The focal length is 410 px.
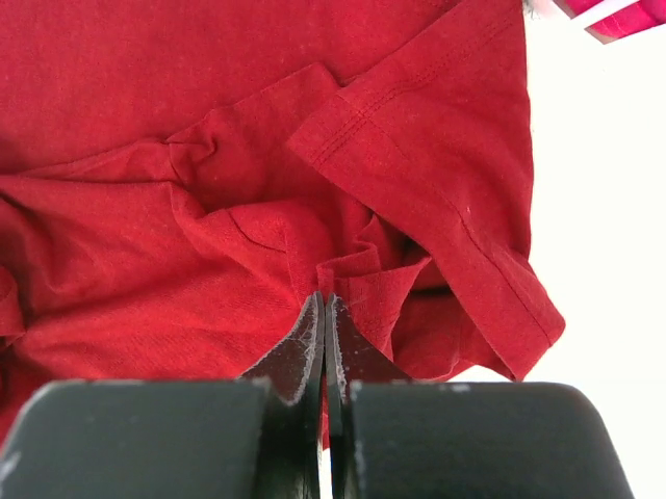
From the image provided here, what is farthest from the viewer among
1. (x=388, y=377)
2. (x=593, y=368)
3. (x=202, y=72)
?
(x=593, y=368)

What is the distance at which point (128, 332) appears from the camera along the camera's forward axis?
225 millimetres

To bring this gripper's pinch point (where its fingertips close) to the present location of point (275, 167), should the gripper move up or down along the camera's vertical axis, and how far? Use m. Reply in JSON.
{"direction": "up", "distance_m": 0.065}

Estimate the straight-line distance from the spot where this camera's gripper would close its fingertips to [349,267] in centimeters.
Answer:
2.4

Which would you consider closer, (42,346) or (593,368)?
(42,346)

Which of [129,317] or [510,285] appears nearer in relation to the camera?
[510,285]

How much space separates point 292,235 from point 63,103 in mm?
157

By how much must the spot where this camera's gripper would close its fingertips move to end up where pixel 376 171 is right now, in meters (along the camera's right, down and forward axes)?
(0.023, -0.058, 0.042)

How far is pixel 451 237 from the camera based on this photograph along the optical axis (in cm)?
18.7

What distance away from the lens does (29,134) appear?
22.6 centimetres

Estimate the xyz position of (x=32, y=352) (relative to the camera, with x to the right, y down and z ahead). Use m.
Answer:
(-0.175, 0.060, 0.237)

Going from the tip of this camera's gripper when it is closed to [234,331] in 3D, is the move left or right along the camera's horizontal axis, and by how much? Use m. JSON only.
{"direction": "left", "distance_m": 0.048}

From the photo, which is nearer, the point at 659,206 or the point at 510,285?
the point at 510,285

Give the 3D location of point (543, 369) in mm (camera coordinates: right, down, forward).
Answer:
(141, 79, 268)

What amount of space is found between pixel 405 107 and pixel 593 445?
0.604ft

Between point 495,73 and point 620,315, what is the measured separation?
6.99 inches

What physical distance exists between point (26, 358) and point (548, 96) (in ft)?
1.126

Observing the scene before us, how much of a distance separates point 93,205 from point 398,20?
188mm

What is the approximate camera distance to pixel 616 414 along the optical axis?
27.5 centimetres

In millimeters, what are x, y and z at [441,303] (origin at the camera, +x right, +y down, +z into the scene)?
(59, 28, 217)

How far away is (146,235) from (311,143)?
0.102 m

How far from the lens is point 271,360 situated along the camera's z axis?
0.090m

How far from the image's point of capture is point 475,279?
0.190 metres

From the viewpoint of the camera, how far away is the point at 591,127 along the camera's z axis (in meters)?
0.237

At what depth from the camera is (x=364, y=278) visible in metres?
0.164

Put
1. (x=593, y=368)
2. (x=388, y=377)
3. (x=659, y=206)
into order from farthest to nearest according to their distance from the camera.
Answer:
1. (x=593, y=368)
2. (x=659, y=206)
3. (x=388, y=377)

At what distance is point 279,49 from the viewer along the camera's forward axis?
212 millimetres
